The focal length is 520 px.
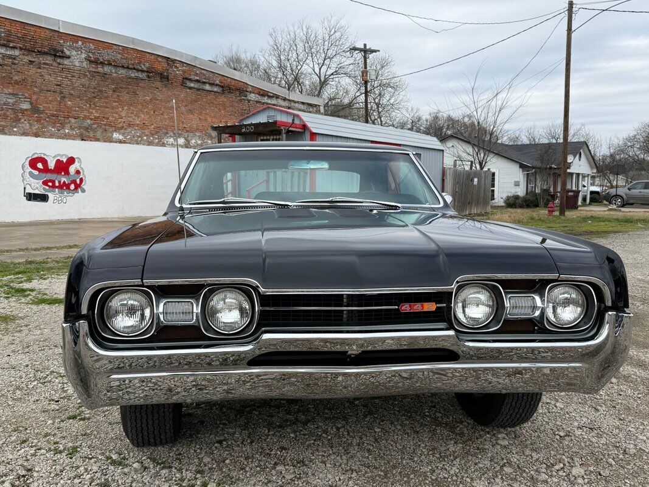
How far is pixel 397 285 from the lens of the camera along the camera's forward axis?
1786mm

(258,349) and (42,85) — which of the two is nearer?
(258,349)

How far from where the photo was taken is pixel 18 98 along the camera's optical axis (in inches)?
597

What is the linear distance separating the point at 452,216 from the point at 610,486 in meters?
1.49

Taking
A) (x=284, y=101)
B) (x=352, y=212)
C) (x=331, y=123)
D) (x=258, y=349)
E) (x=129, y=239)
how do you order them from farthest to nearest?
(x=284, y=101)
(x=331, y=123)
(x=352, y=212)
(x=129, y=239)
(x=258, y=349)

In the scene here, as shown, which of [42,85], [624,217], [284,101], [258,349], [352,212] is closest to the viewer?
[258,349]

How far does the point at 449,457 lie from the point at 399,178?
5.78ft

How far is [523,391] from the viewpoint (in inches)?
76.0

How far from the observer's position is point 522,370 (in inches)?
73.9

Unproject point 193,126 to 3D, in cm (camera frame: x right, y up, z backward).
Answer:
(-498, 446, -1983)

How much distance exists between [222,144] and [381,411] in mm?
2009

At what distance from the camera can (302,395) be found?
185cm

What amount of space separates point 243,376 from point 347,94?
36.2 meters

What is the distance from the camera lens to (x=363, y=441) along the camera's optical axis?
246cm

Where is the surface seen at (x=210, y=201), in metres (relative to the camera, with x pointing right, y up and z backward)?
(-0.67, 0.25, -3.07)

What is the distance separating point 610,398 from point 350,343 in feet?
6.97

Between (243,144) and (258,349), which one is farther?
(243,144)

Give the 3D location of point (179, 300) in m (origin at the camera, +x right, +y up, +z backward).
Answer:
(-0.50, -0.20, -1.79)

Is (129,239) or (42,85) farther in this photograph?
(42,85)

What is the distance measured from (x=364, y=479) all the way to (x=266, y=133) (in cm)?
1264

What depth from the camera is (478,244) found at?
1.99 meters

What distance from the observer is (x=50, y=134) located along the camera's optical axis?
625 inches

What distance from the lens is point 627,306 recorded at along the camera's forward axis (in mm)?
1956
